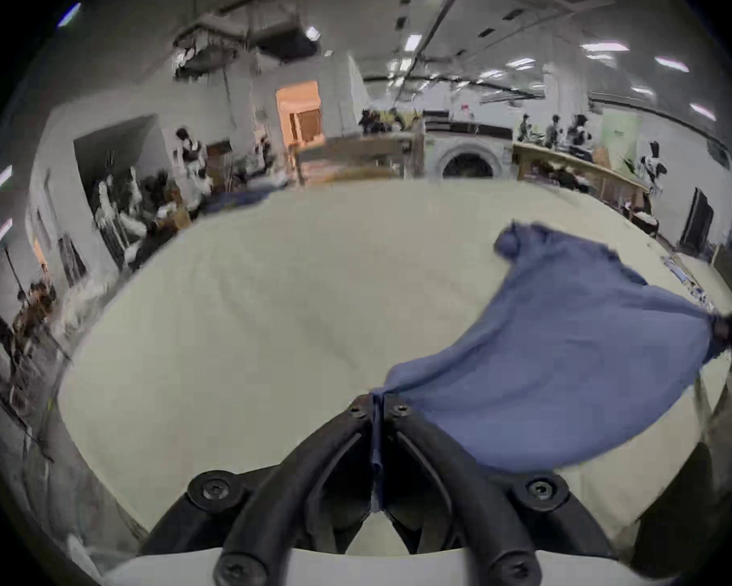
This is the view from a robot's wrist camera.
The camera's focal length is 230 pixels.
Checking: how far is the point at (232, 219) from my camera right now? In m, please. 0.659 m
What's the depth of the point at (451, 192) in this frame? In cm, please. 67.1 cm
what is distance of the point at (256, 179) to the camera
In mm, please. 3144 mm
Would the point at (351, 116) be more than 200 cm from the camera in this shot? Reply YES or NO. YES
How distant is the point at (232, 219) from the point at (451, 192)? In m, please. 0.729 m
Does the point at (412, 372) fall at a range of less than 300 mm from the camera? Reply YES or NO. YES
